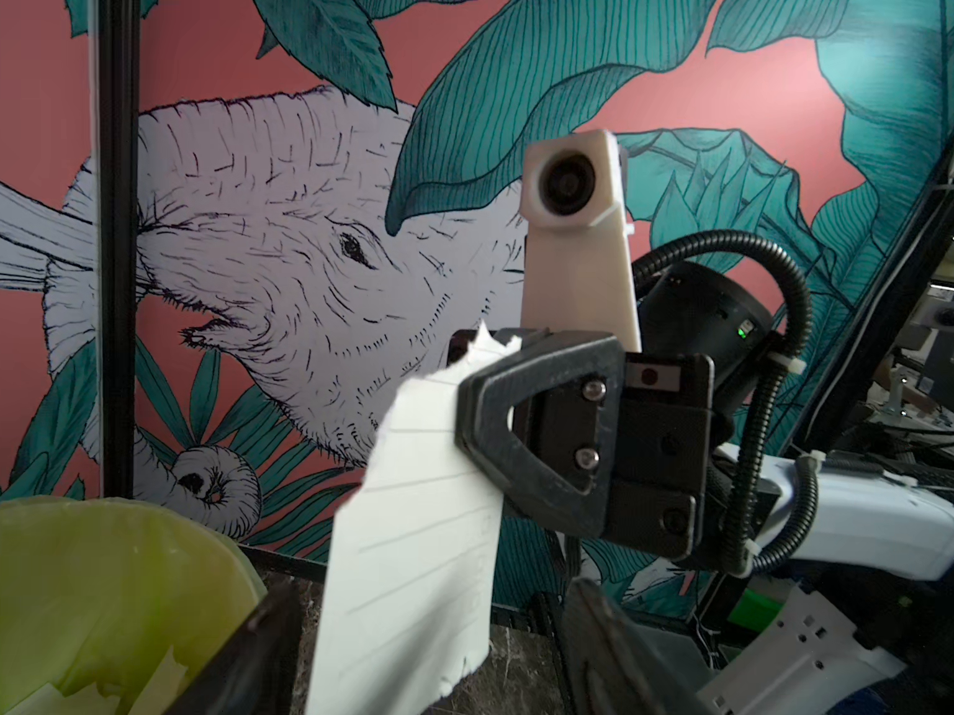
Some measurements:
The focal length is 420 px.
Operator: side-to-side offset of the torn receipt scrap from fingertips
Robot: 0.5 centimetres left.
